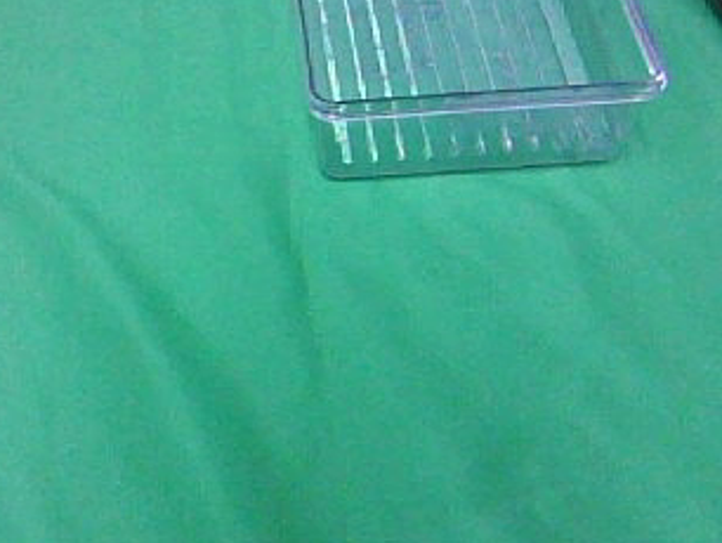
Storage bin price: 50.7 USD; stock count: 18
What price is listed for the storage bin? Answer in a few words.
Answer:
50.7 USD
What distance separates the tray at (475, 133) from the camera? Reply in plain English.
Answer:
The camera is 46 cm from the tray at (475, 133).
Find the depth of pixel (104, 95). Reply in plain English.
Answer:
It's about 48 cm away.
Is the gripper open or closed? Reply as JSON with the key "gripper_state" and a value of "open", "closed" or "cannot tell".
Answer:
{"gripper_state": "cannot tell"}
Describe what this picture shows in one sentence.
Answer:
A clear, ribbed plastic tray sits on a wrinkled green cloth, partly cut off by the top edge of the picture.
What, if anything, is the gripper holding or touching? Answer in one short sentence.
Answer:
Nothing can be seen being held or touched by a gripper.
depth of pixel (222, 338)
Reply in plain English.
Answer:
Its depth is about 42 cm.
